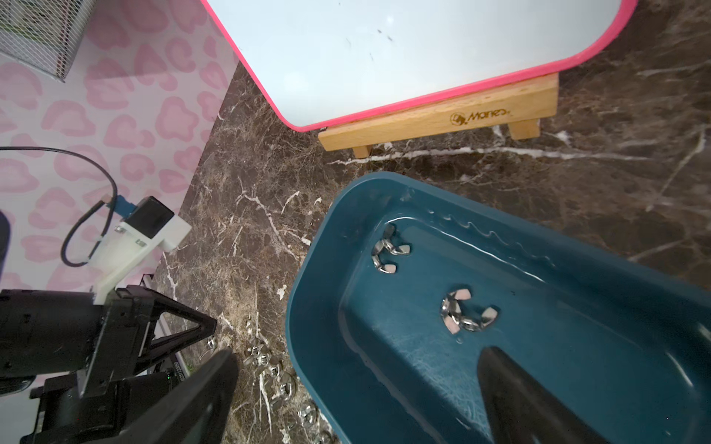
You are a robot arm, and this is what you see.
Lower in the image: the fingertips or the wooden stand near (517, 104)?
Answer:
In the image, the fingertips appear lower than the wooden stand near (517, 104).
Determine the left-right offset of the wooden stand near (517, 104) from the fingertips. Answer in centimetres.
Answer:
10.2 cm to the right, approximately.
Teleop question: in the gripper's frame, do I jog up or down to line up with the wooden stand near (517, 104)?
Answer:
It's up in the gripper's frame.
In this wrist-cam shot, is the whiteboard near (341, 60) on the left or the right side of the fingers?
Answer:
Pretty sure it's left.
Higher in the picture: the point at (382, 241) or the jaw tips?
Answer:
In the picture, the point at (382, 241) appears higher than the jaw tips.
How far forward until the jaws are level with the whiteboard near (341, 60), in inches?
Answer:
6.9 in along the approach axis.
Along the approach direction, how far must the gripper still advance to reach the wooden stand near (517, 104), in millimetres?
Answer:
It's 110 mm.
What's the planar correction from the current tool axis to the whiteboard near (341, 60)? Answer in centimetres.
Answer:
The gripper should go 1.1 cm to the left and 10.8 cm up.
